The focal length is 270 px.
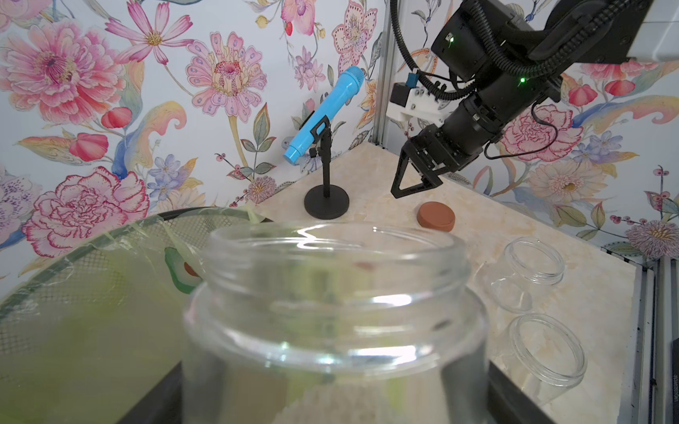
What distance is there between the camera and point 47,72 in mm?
315

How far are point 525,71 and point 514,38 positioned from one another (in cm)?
3.2

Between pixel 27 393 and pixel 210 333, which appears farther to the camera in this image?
pixel 27 393

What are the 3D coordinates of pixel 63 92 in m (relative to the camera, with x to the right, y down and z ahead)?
(-0.352, -0.143, 0.332)

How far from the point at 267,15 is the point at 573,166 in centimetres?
71.9

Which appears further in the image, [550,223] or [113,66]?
[550,223]

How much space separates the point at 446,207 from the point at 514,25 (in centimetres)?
41.8

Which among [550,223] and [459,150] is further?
[550,223]

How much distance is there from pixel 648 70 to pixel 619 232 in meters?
0.320

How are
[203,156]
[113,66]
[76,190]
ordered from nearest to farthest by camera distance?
1. [113,66]
2. [76,190]
3. [203,156]

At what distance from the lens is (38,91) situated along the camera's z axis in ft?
1.036

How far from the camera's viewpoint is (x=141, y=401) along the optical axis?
67 millimetres

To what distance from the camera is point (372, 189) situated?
71.0cm

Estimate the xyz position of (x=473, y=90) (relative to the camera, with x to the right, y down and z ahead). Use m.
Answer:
(0.155, -0.132, 0.308)

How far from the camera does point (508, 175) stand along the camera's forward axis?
0.717 meters

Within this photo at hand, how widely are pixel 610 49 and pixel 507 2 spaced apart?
1.514ft

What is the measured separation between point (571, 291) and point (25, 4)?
0.884 m

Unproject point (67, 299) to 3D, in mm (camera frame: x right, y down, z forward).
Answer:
(-212, 63, 206)

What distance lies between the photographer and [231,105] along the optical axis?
0.504 meters

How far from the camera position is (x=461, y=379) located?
3.20 inches

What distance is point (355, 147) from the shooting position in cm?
86.7

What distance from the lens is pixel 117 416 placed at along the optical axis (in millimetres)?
240

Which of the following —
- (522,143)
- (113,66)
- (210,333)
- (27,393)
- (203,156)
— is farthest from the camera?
(522,143)
